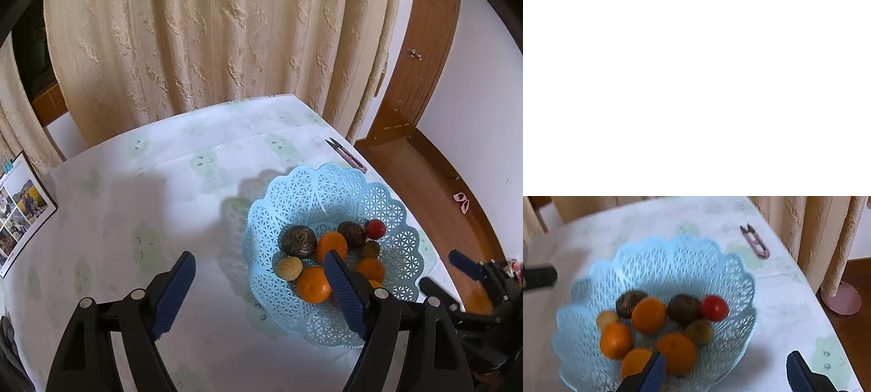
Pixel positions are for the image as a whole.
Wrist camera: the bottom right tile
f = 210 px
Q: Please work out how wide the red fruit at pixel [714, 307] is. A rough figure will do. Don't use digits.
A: Three centimetres.
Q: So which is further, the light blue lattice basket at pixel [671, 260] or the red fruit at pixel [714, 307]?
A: The light blue lattice basket.
